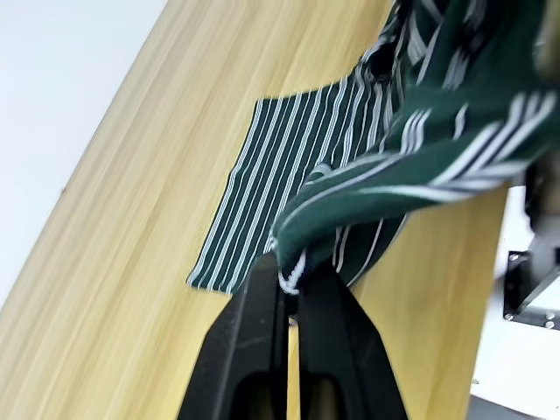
which is deeper the surface at (280,106) or the surface at (252,209)
=> surface at (280,106)
Calculate the distance from the surface at (402,297) to the surface at (290,107). In centimetres, please.
=> 31.2
Which sits further from the lens, the surface at (290,107) or the surface at (402,337)?
=> surface at (290,107)
depth of the surface at (315,307)
In centimetres, please.
=> 6.4
Looking at this photo, what's the depth of the surface at (378,319)? In centimetres, please.
=> 24.6
Find the real distance, not the image one, between the surface at (280,106) and the surface at (378,319). In centimetres, please.
=> 34.0
Compute the depth of the surface at (402,297) in camera coordinates. In centimetres, please.
=> 24.4
What's the length of the vector from the surface at (402,337) to the surface at (252,209)? In centimetres, please.
=> 22.8
